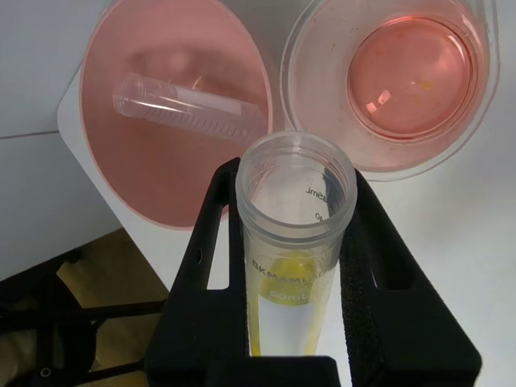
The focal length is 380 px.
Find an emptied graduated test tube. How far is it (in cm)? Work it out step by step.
Location: (151, 99)
Endpoints: (185, 129), (195, 90)
Apparent size = sqrt((195 - 185)^2 + (129 - 90)^2) = 40 px
True size ≈ 2.9 cm
Depth = focal length * true size / apparent size = 380 * 2.9 / 40 = 27.6 cm
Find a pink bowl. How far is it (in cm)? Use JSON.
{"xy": [172, 37], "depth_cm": 27.0}
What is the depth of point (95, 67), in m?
0.263
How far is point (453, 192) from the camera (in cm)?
24.1
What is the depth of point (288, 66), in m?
0.274
